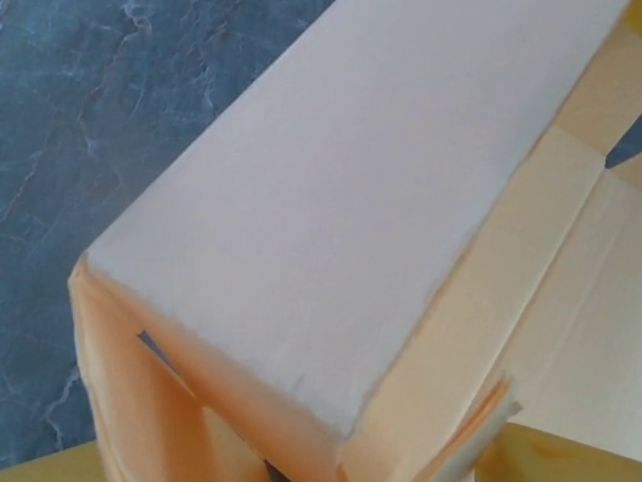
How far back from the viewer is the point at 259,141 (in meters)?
0.07

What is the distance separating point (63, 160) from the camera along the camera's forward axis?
6.66 inches

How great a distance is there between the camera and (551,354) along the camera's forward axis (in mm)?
172

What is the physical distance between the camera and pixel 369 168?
2.68 inches

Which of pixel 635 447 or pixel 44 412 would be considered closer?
pixel 44 412

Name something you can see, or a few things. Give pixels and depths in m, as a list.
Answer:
- paper box (377, 206): 0.065 m

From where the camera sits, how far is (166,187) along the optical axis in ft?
0.24

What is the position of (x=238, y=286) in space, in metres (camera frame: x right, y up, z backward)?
(-0.009, -0.005, -0.064)

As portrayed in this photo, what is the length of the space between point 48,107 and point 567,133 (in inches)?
6.66

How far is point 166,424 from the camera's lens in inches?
3.02

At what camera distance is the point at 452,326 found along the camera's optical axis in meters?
0.17

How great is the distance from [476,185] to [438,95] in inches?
0.59

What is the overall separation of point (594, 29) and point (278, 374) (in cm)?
5.9

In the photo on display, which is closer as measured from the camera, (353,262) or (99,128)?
(353,262)

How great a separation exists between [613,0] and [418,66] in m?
0.03

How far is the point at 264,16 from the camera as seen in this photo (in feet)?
0.65

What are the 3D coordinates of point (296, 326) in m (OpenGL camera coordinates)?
(-0.003, -0.009, -0.060)

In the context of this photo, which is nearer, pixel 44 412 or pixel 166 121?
pixel 44 412
